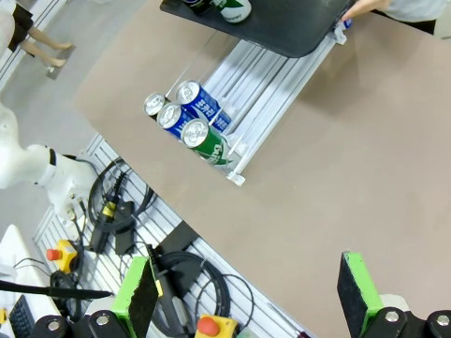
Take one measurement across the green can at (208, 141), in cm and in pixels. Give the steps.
Real size: about 4.8 cm
Edge pixels: (199, 154), (217, 131)
Size in pixels = sqrt((217 - 199)^2 + (154 - 131)^2) = 29 px
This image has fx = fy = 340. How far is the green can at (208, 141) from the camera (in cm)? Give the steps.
Depth = focal length * real size / size in pixels = 340 * 4.8 / 29 = 56.3 cm
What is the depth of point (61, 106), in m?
2.707
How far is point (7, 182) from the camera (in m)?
0.722
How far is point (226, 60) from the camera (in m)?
0.773
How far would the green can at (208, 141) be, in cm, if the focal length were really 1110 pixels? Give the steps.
Depth = focal length * real size / size in pixels = 1110 * 4.8 / 29 = 183.7 cm
